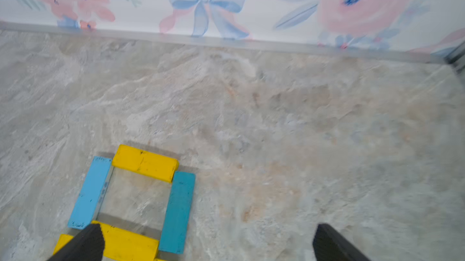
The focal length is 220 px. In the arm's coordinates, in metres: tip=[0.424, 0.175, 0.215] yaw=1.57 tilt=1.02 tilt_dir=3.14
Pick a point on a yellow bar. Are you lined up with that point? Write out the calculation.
Yellow bar: at (128, 247)
Spot straight below the gripper: (213, 248)
Offset right in the image ≈ -0.100 m
Offset up in the image ≈ 0.001 m
Image right, in the arm's axes = (cos(yaw), sin(yaw)) = (cos(1.57), sin(1.57)) = (0.001, 1.000)
Image up, in the arm's axes = (-sin(yaw), cos(yaw)) = (-1.000, 0.001)
Move = offset right × image right + offset up × image up = -0.100 × (0.001, 1.000) + 0.001 × (-1.000, 0.001) = (-0.001, -0.100) m
Target = tip + move = (0.424, 0.175) + (-0.001, -0.100) = (0.423, 0.075) m
Length of the move = √((-0.001)² + (-0.100)²) = 0.100 m
Lined up (within 0.02 m)? 0.100 ≥ 0.02, so no
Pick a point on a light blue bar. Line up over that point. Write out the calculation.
Light blue bar: at (90, 199)
Spot straight below the gripper: (213, 248)
Offset right in the image ≈ -0.161 m
Offset up in the image ≈ 0.052 m
Image right, in the arm's axes = (cos(yaw), sin(yaw)) = (cos(1.57), sin(1.57)) = (0.001, 1.000)
Image up, in the arm's axes = (-sin(yaw), cos(yaw)) = (-1.000, 0.001)
Move = offset right × image right + offset up × image up = -0.161 × (0.001, 1.000) + 0.052 × (-1.000, 0.001) = (-0.052, -0.161) m
Target = tip + move = (0.424, 0.175) + (-0.052, -0.161) = (0.372, 0.014) m
Length of the move = √((-0.052)² + (-0.161)²) = 0.169 m
Lined up to begin with (within 0.02 m)? 0.169 ≥ 0.02, so no
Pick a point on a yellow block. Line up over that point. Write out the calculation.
Yellow block: at (145, 163)
Spot straight below the gripper: (213, 248)
Offset right in the image ≈ -0.095 m
Offset up in the image ≈ 0.097 m
Image right, in the arm's axes = (cos(yaw), sin(yaw)) = (cos(1.57), sin(1.57)) = (0.001, 1.000)
Image up, in the arm's axes = (-sin(yaw), cos(yaw)) = (-1.000, 0.001)
Move = offset right × image right + offset up × image up = -0.095 × (0.001, 1.000) + 0.097 × (-1.000, 0.001) = (-0.097, -0.095) m
Target = tip + move = (0.424, 0.175) + (-0.097, -0.095) = (0.327, 0.080) m
Length of the move = √((-0.097)² + (-0.095)²) = 0.136 m
Lined up to begin with (within 0.02 m)? 0.136 ≥ 0.02, so no
